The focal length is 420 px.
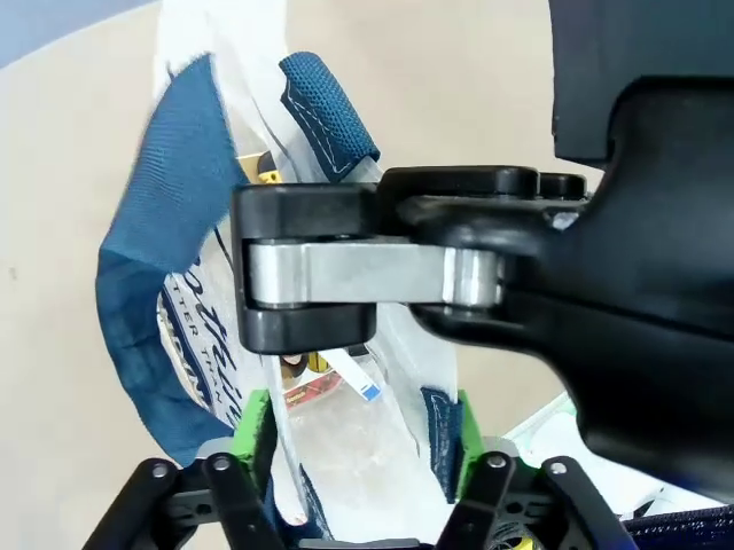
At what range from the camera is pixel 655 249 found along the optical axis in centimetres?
4.3

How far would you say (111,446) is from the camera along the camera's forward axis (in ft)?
1.09

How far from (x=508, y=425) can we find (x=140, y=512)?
1.793 ft

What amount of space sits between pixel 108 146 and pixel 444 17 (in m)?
0.41

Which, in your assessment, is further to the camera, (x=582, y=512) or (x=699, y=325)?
(x=582, y=512)

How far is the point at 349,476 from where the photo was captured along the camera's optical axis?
0.43 meters

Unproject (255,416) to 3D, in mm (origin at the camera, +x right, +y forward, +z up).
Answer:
(-31, 120, -40)

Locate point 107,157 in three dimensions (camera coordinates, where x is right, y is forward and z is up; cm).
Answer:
(-22.5, 31.6, 11.4)

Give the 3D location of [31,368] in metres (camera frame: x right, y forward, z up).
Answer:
(-0.304, 0.298, -0.079)

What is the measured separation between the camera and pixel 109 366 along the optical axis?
12.99 inches

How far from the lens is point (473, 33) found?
1.500ft

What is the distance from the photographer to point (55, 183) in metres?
0.30

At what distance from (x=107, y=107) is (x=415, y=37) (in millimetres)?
342

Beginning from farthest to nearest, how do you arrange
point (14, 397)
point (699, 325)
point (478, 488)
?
point (14, 397)
point (478, 488)
point (699, 325)

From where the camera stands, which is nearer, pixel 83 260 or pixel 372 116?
pixel 83 260

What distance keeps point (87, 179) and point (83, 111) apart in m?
0.07

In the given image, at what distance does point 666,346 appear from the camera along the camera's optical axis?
0.143 feet

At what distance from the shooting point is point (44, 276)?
0.30 m

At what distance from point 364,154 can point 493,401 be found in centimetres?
47.2

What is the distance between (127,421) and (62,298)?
0.13 meters

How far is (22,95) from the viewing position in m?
0.27

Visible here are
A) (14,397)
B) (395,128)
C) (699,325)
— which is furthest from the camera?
(395,128)

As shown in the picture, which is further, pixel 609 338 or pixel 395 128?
pixel 395 128
